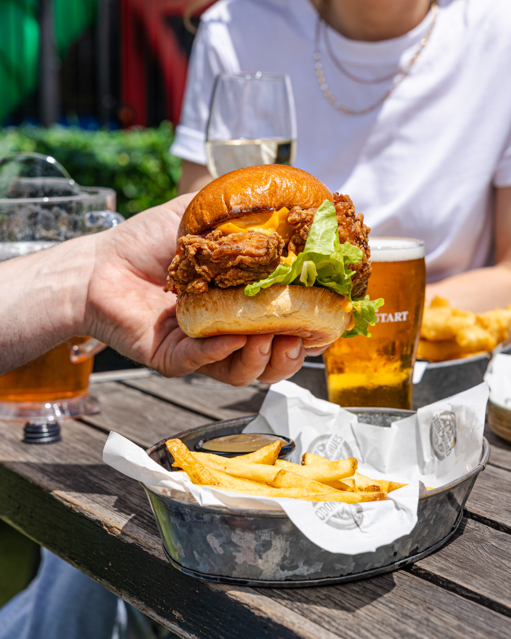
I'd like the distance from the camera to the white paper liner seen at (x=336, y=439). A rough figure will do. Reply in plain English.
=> Relative to the camera, the white paper liner seen at (x=336, y=439) sits at a depth of 639 millimeters.
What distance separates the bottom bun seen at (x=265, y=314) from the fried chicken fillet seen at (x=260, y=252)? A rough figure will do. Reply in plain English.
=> The distance separating the bottom bun seen at (x=265, y=314) and the fried chicken fillet seen at (x=260, y=252) is roughly 42 millimeters.
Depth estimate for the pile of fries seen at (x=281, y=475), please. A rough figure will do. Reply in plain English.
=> In camera coordinates, the pile of fries seen at (x=281, y=475) has a depth of 544 millimeters.
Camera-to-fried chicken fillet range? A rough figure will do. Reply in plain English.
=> From the lens, the fried chicken fillet is about 600 millimeters away.
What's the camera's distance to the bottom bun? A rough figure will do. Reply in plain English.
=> The bottom bun sits 618 millimeters from the camera.
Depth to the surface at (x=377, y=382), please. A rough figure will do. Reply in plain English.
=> Looking through the camera, the surface at (x=377, y=382) is about 743 millimeters away.
